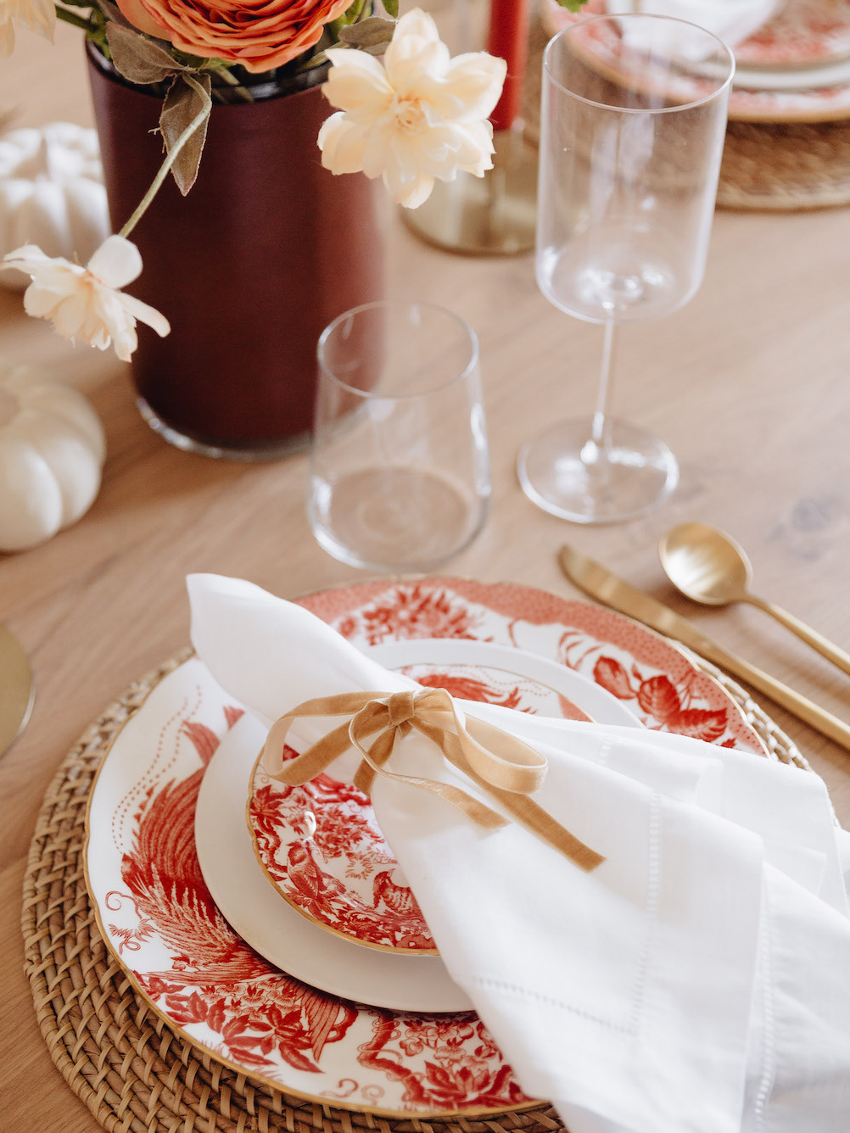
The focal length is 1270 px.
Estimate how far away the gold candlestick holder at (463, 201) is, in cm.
108.9
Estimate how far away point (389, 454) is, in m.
0.87
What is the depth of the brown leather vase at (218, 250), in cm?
81.0
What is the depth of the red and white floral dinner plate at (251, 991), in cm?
65.5
